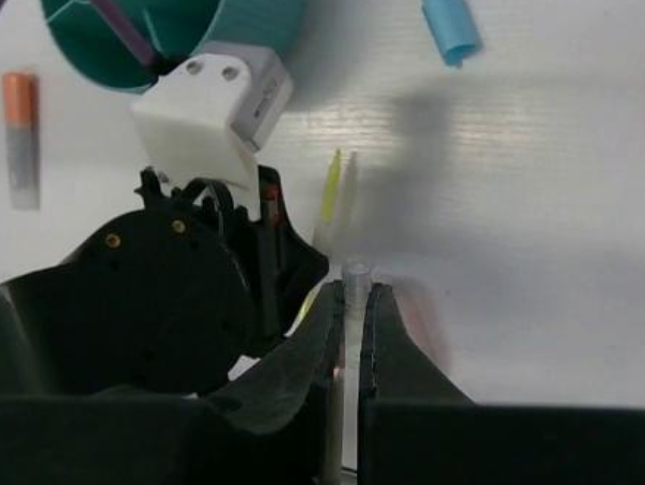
[request] Estimate depth: the point at column 323, row 194. [cm]
[reply] 39.1 centimeters
[request] Distance from the point at column 341, row 34 to the point at column 250, row 81 (cm)?
[reply] 15.9 centimeters
[request] How far does the point at column 309, row 13 sit from the point at column 603, row 47 (cm)?
[reply] 18.7 centimeters
[request] Identify the one closer to the camera: the point at column 603, row 47 or the point at column 309, row 13.
[reply] the point at column 603, row 47
